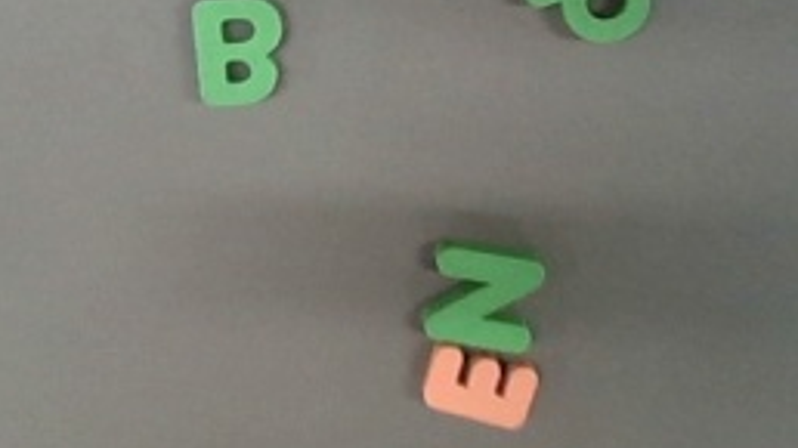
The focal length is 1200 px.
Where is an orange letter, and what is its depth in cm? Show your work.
Location: (462, 390)
Opposite edges: (429, 375), (534, 401)
Size in the image = √((534 − 429)² + (401 − 375)²) = 108 px
True size ≈ 3.3 cm
Depth = focal length × true size / size in the image = 1200 × 3.3 / 108 = 36.7 cm
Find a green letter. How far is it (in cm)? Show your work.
Location: (236, 60)
Opposite edges: (196, 52), (273, 52)
Size in the image = 273 − 196 = 77 px
True size ≈ 2.2 cm
Depth = focal length × true size / size in the image = 1200 × 2.2 / 77 = 34.3 cm
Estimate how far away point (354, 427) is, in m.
0.374
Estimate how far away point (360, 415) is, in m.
0.373
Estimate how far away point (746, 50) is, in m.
0.346
